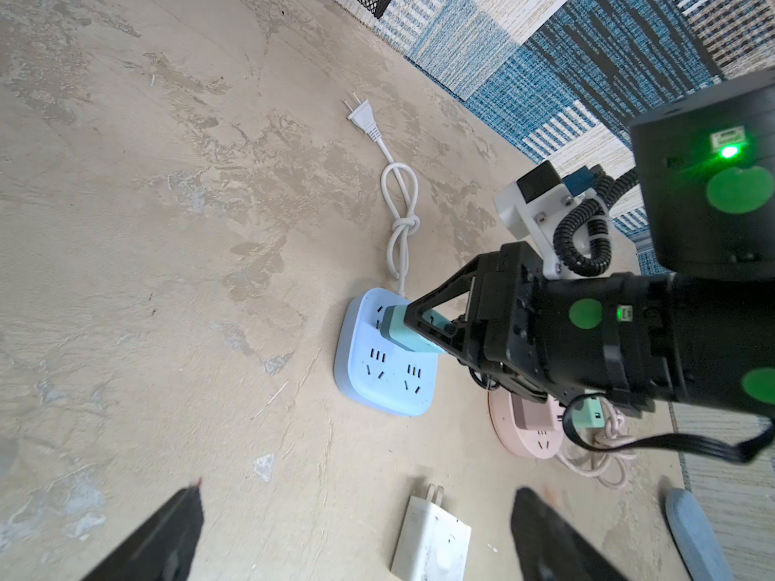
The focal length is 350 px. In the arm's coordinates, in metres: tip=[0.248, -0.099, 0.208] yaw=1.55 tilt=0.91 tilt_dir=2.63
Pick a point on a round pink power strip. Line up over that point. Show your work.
Round pink power strip: pixel (524, 442)
Going straight down, the gripper lands at: (221, 409)
Gap right in the picture ≈ 0.339 m
Gap up in the picture ≈ -0.047 m
Picture right, in the arm's axes = (cos(yaw), sin(yaw)) = (cos(1.55), sin(1.55)) = (0.021, 1.000)
Picture up, in the arm's axes = (-sin(yaw), cos(yaw)) = (-1.000, 0.021)
Move = gap right × picture right + gap up × picture up = 0.339 × (0.021, 1.000) + (-0.047) × (-1.000, 0.021) = (0.054, 0.338) m
Target = tip + move = (0.248, -0.099) + (0.054, 0.338) = (0.302, 0.239) m
Distance to move = √(0.054² + 0.338²) = 0.342 m
Already lined up (within 0.02 m)? 0.342 ≥ 0.02, so no
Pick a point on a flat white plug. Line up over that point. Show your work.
Flat white plug: pixel (361, 116)
Going straight down, the gripper lands at: (221, 409)
Gap right in the picture ≈ 0.114 m
Gap up in the picture ≈ 0.284 m
Picture right, in the arm's axes = (cos(yaw), sin(yaw)) = (cos(1.55), sin(1.55)) = (0.021, 1.000)
Picture up, in the arm's axes = (-sin(yaw), cos(yaw)) = (-1.000, 0.021)
Move = gap right × picture right + gap up × picture up = 0.114 × (0.021, 1.000) + 0.284 × (-1.000, 0.021) = (-0.282, 0.120) m
Target = tip + move = (0.248, -0.099) + (-0.282, 0.120) = (-0.034, 0.021) m
Distance to move = √((-0.282)² + 0.120²) = 0.306 m
Already lined up (within 0.02 m)? 0.306 ≥ 0.02, so no
